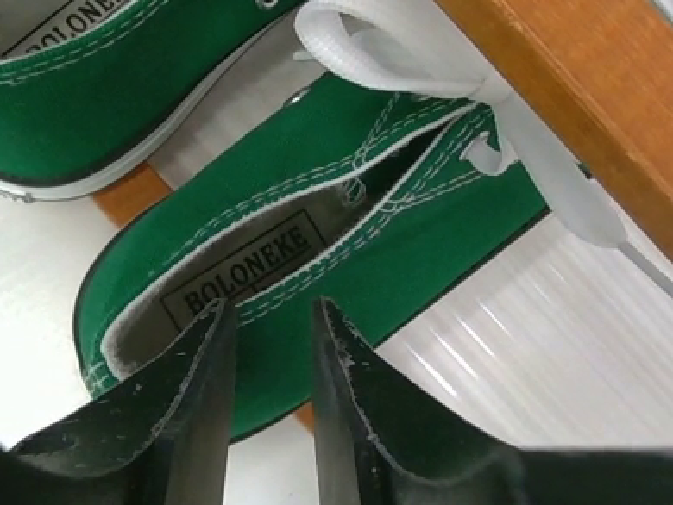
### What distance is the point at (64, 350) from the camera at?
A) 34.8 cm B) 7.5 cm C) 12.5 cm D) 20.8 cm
D

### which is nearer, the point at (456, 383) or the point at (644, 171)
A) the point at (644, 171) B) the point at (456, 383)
A

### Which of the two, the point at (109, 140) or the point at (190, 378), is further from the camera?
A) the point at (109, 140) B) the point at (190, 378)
A

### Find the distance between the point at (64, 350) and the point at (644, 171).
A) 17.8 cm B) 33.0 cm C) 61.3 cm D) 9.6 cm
A

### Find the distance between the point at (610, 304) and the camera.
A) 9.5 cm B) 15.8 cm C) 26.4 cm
C

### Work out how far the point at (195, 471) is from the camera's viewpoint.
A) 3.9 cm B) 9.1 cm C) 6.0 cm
B

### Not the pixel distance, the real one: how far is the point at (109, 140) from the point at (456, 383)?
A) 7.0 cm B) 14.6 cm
B

